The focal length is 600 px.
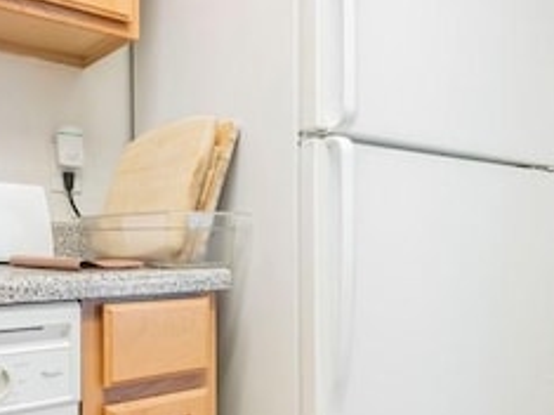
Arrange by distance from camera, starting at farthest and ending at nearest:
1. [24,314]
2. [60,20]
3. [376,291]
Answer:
[60,20]
[376,291]
[24,314]

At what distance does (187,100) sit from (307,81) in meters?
0.43

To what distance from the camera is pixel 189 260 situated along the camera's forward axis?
115 cm

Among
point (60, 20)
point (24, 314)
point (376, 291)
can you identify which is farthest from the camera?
point (60, 20)

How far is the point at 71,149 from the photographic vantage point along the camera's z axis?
1.58 metres

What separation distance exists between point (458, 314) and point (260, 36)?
666 millimetres

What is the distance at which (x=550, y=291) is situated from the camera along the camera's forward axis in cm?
138

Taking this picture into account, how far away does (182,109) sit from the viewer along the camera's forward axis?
4.59ft

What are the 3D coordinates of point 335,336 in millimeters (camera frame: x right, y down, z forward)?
(104, 219, 981)

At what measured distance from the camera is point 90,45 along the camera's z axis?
4.97 feet

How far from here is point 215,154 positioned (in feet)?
3.79

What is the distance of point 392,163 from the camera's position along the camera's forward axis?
1078 mm

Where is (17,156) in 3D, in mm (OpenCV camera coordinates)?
(-626, -115, 1542)

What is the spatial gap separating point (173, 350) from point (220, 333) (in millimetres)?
270

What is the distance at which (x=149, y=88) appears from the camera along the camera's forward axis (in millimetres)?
1556

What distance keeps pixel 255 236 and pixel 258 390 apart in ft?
0.96

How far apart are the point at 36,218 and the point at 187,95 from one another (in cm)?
44

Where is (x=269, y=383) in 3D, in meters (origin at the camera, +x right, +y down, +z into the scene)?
(-0.01, 0.33, 1.08)

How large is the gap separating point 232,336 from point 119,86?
82 centimetres

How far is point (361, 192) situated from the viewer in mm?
1037

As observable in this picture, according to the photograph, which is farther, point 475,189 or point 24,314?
point 475,189

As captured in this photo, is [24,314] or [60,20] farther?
[60,20]
